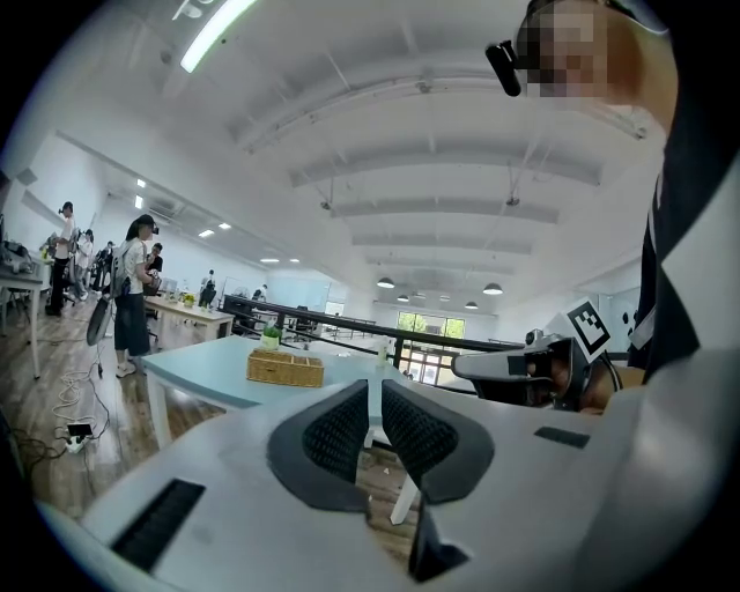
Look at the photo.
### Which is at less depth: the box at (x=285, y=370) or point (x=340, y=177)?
Closer: the box at (x=285, y=370)

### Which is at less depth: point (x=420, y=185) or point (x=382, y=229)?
Closer: point (x=420, y=185)

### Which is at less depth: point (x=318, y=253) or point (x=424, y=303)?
Closer: point (x=318, y=253)

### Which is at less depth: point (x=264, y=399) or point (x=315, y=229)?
Closer: point (x=264, y=399)

